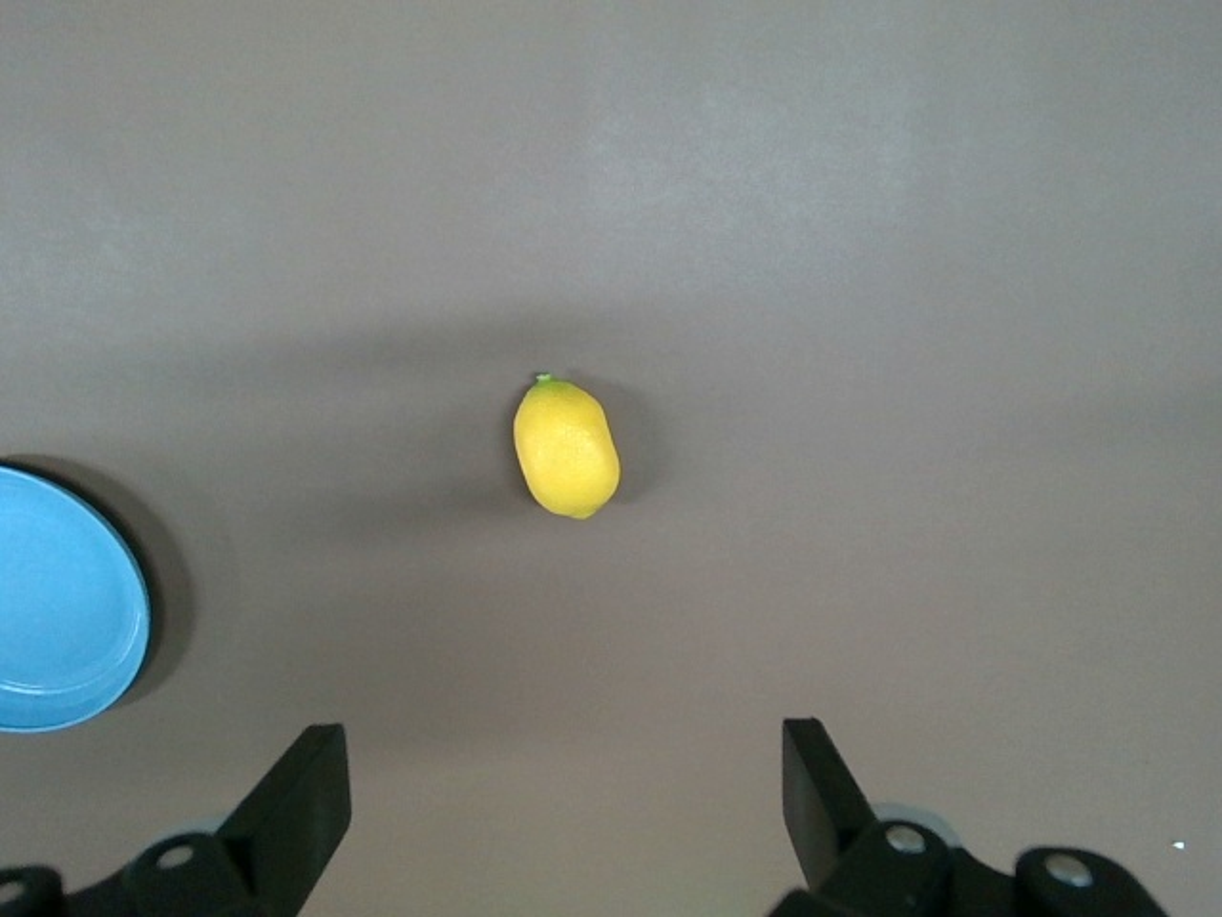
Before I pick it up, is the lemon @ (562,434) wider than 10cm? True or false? false
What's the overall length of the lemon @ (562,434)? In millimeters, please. 94mm
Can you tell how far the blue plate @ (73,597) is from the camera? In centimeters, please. 51.1cm
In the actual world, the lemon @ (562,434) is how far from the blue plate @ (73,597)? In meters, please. 0.372m
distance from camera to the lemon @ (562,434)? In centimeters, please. 43.7cm
